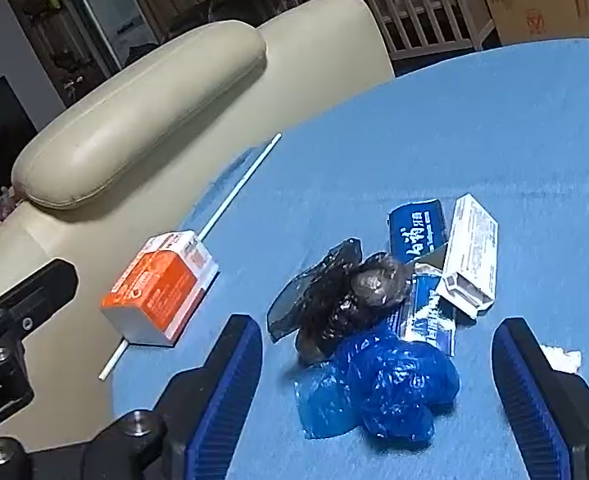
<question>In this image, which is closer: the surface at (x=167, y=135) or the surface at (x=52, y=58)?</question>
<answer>The surface at (x=167, y=135)</answer>
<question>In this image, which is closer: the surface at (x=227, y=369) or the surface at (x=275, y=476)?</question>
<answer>The surface at (x=227, y=369)</answer>
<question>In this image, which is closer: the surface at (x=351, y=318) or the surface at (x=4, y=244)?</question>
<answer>The surface at (x=351, y=318)</answer>
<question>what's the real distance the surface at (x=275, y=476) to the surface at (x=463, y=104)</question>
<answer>Approx. 0.568 metres</answer>
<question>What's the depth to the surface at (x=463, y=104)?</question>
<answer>Approx. 0.691 metres</answer>
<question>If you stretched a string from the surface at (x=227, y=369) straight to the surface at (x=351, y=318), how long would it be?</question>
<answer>Approx. 0.286 metres</answer>
